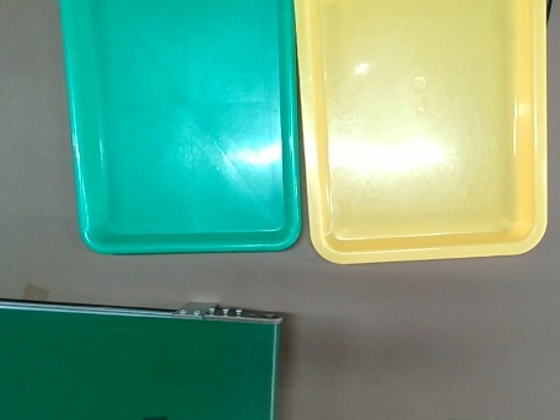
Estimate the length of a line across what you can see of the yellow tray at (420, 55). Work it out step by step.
Physical size ≈ 26.4 cm
Edge pixels: (302, 113), (546, 110)
Size in pixels = √((546 - 302)² + (113 - 110)²) = 244 px
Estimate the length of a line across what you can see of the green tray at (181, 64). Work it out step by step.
Physical size ≈ 25.1 cm
Edge pixels: (69, 109), (295, 103)
Size in pixels = √((295 - 69)² + (109 - 103)²) = 226 px
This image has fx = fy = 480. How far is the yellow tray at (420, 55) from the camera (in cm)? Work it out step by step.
Distance = focal length · physical size / size in pixels = 480 · 26.4 / 244 = 51.9 cm
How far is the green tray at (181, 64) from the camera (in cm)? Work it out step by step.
Distance = focal length · physical size / size in pixels = 480 · 25.1 / 226 = 53.3 cm
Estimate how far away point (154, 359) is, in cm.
50.8
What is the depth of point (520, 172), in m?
0.541
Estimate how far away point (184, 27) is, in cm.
53.2
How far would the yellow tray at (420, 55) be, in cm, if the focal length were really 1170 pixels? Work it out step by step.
Distance = focal length · physical size / size in pixels = 1170 · 26.4 / 244 = 126.6 cm
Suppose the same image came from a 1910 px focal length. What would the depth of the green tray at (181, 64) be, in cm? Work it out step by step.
Distance = focal length · physical size / size in pixels = 1910 · 25.1 / 226 = 212.1 cm
